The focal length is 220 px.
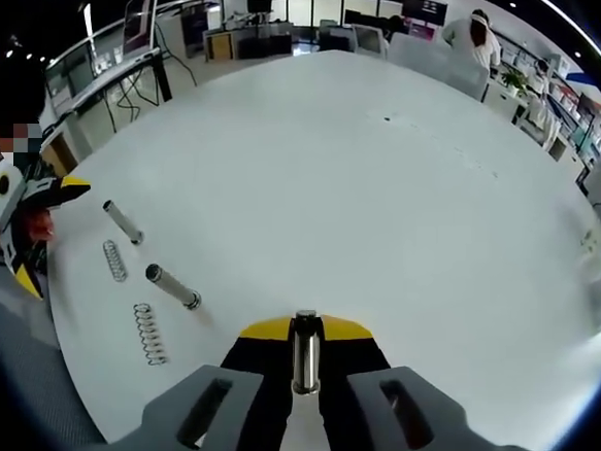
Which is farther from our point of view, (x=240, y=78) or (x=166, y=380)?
(x=240, y=78)

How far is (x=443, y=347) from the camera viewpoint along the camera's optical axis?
12.8cm

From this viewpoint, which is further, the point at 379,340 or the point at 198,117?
the point at 198,117

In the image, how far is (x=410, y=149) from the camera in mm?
282

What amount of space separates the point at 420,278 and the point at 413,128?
290 millimetres

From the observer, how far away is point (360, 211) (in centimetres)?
21.0

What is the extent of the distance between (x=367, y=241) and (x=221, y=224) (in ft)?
0.451

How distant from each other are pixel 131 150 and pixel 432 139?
0.544 m

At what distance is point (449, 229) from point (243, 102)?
1.352ft

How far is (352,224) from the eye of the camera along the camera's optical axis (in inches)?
7.87

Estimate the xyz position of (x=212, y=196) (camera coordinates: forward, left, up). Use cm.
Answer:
(22.3, 9.5, 3.2)

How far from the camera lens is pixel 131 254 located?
0.177 metres

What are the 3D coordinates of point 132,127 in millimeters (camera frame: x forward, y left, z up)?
(365, 400, 234)

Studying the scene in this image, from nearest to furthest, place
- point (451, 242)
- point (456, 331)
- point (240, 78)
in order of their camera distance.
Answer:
point (456, 331), point (451, 242), point (240, 78)

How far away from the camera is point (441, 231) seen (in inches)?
7.69

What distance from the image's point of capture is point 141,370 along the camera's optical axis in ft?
0.371

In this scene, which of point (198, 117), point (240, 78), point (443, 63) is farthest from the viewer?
point (443, 63)

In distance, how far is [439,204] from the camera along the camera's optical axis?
0.714 ft

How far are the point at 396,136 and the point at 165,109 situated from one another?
505 mm

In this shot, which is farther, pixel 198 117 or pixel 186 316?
pixel 198 117

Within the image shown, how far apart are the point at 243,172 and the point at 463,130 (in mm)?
472

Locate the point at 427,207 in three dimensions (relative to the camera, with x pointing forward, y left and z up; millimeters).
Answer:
(215, -142, 20)

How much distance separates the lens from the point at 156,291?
157 millimetres
